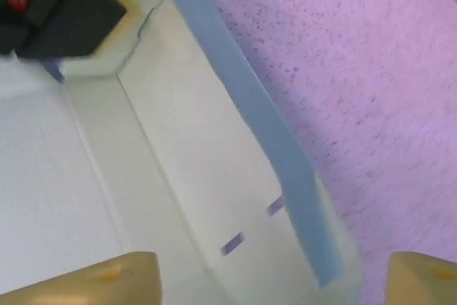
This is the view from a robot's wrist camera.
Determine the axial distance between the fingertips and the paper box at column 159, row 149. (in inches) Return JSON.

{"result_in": 7.5}

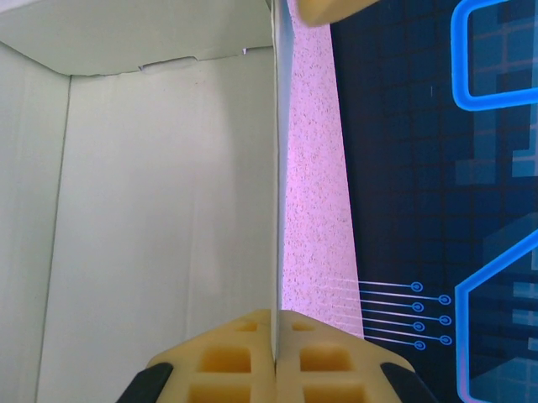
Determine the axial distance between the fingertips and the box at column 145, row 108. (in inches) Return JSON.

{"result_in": 2.7}

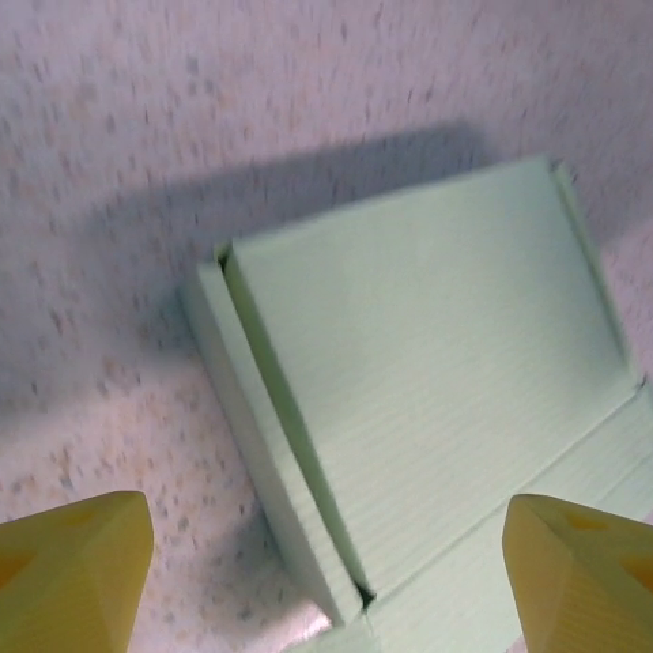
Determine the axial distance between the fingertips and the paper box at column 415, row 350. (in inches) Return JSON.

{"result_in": 2.8}

